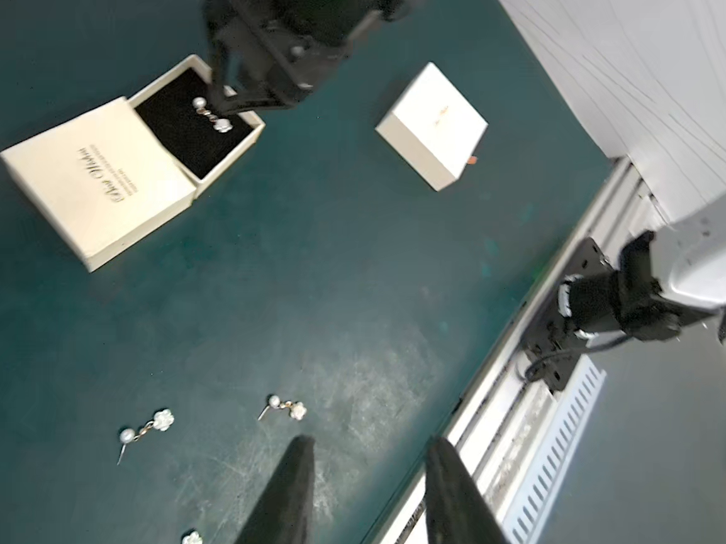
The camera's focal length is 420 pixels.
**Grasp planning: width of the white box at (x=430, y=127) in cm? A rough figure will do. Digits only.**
9

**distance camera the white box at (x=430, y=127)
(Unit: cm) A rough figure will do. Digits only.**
43

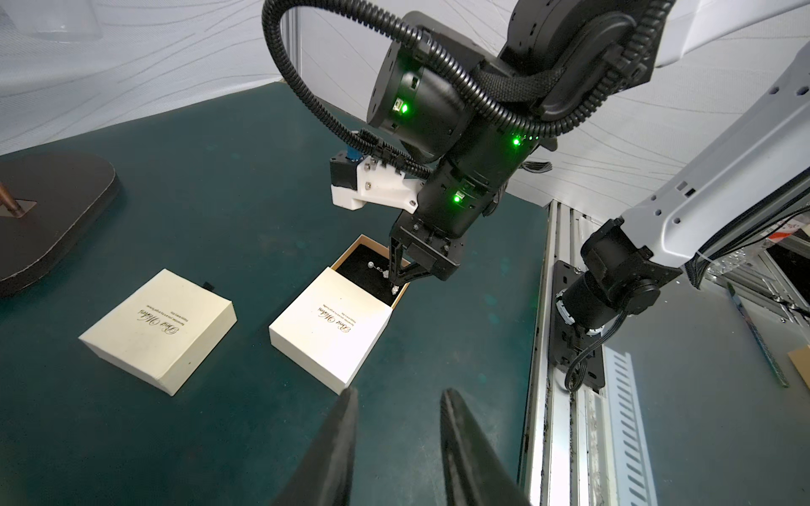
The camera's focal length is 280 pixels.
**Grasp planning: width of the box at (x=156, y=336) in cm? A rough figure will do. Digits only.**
8

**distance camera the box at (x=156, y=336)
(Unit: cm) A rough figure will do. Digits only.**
24

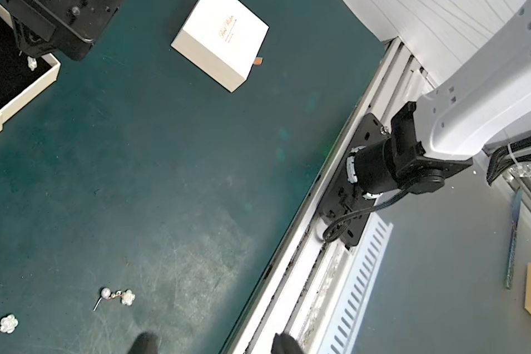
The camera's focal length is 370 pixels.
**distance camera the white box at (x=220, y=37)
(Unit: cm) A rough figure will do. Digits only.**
43

